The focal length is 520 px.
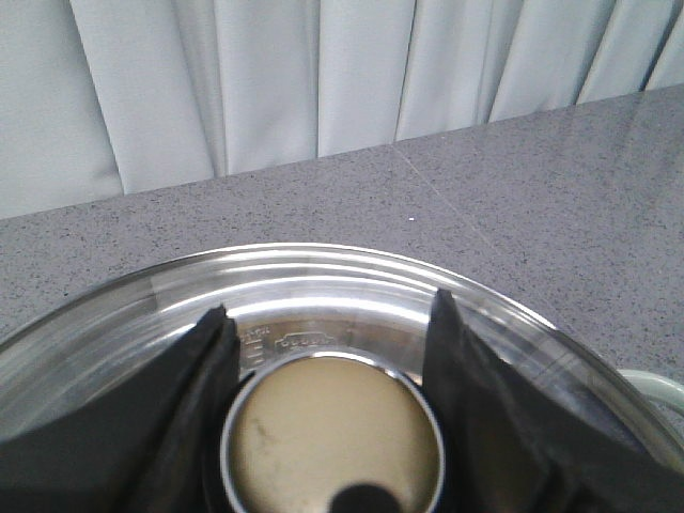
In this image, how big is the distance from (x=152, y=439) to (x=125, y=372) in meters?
0.114

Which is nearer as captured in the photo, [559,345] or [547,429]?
[547,429]

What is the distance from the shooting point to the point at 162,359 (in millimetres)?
91

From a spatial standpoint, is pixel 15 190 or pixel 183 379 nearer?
pixel 183 379

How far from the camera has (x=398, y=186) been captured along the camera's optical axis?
0.509m

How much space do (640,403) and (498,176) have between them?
1.298ft

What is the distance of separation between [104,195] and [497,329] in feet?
1.301

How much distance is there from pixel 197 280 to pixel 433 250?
0.280 meters

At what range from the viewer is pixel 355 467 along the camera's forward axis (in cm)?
9.0

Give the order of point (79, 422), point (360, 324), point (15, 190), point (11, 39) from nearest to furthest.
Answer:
point (79, 422) → point (360, 324) → point (11, 39) → point (15, 190)

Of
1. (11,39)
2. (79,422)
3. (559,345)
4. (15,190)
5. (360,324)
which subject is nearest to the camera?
(79,422)

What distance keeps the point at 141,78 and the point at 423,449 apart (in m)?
0.395

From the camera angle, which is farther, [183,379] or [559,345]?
[559,345]

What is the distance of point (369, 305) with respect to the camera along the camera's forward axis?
7.89 inches

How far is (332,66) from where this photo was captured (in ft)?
1.601

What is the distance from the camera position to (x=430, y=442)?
0.096 meters

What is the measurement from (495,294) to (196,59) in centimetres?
34.6

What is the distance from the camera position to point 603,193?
514 millimetres

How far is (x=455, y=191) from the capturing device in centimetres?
50.6

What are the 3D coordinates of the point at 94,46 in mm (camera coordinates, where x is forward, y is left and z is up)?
(381, 179, 134)

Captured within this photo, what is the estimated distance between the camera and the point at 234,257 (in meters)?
0.194

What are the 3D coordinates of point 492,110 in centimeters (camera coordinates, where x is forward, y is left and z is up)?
(61.5, -17.5, 14.3)

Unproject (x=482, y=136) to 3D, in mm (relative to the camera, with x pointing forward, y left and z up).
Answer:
(594, -158, 109)
